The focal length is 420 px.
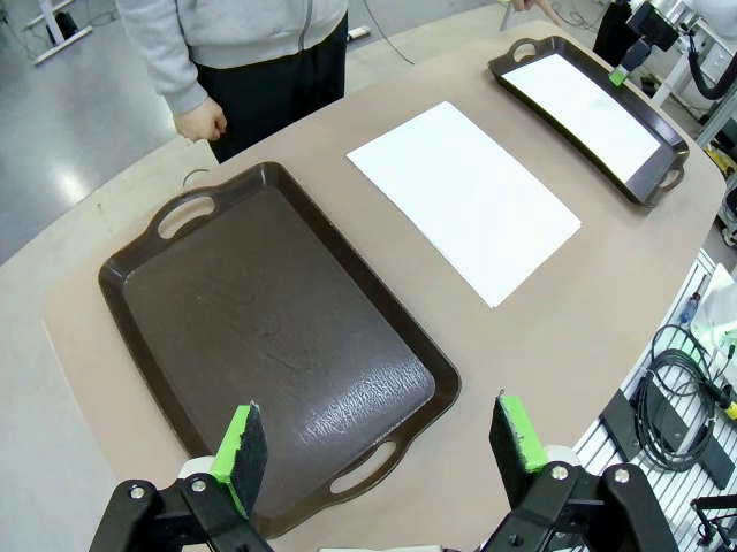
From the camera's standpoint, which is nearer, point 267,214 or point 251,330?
point 251,330

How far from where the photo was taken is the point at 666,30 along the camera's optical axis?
478 mm

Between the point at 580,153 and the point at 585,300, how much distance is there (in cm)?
27.6

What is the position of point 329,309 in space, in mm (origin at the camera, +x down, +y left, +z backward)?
(32, 45, -483)

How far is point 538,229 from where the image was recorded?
0.556m

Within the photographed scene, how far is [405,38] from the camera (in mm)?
2103

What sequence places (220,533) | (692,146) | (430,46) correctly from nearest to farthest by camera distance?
(220,533) → (692,146) → (430,46)

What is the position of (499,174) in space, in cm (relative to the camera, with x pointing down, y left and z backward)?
(-16.2, -19.6, -58.9)

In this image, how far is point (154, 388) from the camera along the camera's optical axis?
1.352 ft

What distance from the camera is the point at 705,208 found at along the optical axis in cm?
61.5

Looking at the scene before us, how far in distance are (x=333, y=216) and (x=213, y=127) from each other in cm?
30.0

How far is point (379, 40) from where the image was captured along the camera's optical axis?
2.086 meters

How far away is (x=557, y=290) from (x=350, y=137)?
0.369 metres

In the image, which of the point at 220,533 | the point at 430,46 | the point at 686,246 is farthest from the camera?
the point at 430,46

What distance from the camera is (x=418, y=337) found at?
18.13 inches

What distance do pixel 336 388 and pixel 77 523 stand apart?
55.00 inches

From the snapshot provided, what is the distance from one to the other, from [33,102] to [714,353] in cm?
317.7

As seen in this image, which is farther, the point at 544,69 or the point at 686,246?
the point at 544,69

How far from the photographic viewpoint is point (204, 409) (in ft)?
1.397

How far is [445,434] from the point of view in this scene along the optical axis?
1.444ft

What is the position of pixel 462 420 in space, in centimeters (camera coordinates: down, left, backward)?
(15.7, -10.7, -44.8)

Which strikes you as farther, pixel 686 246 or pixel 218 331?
pixel 686 246

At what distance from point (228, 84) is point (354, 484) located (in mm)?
664
